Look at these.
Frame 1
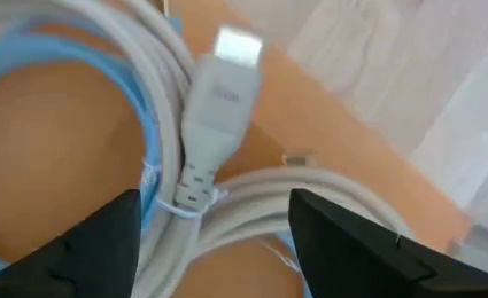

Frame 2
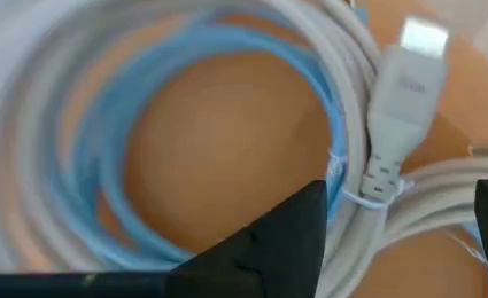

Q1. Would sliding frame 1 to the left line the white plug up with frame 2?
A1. no

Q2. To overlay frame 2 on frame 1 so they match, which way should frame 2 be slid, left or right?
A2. left

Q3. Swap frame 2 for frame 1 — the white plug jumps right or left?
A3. left

